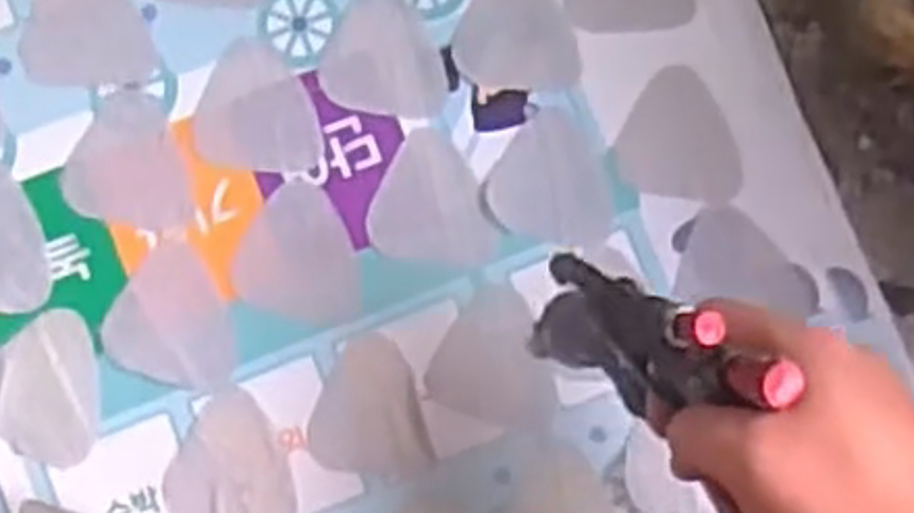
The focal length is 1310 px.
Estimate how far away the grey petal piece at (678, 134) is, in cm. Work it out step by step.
Edges: (678, 65), (678, 199)
True size ≈ 6.0 cm
Apparent size = 199 - 65 = 134 px
Distance from the camera = focal length * true size / apparent size = 1310 * 6.0 / 134 = 58.7 cm
